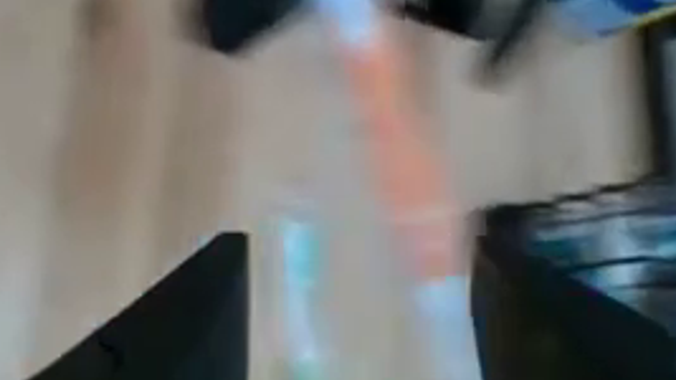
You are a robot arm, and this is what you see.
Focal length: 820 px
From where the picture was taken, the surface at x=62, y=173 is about 33 cm away.
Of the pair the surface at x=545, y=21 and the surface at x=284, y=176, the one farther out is the surface at x=545, y=21.
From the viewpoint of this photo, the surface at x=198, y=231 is 37 cm away.
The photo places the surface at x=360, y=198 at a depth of 43 cm.
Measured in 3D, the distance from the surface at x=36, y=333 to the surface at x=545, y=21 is 38 cm.
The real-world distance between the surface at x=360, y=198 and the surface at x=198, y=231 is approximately 10 cm.
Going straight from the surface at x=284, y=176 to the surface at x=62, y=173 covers 11 cm.
